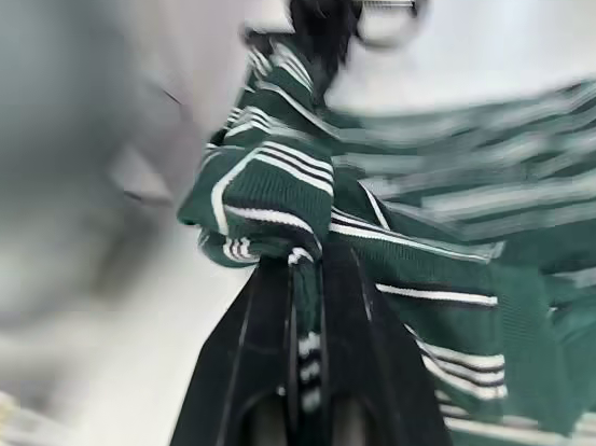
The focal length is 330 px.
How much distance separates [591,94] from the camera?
288 mm

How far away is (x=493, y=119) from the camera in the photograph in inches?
11.11

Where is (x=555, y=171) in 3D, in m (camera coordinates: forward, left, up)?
(0.242, -0.189, 0.037)

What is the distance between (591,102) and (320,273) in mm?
343

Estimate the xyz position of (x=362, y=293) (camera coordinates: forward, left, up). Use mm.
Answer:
(65, -13, -14)

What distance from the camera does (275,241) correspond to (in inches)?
3.06

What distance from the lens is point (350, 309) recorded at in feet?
0.20

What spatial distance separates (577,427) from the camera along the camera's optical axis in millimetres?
141

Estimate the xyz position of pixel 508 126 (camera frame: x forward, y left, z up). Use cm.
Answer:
(27.6, -17.4, 8.0)

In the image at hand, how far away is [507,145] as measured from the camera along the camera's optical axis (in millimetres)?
263

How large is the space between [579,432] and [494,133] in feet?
0.71

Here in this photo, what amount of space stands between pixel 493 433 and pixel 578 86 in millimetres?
316

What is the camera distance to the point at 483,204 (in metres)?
0.22

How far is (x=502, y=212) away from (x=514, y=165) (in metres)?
0.06

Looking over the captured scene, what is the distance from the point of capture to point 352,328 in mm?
60

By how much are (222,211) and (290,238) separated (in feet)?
0.06

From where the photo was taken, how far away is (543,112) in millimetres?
283

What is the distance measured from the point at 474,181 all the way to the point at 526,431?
155 millimetres
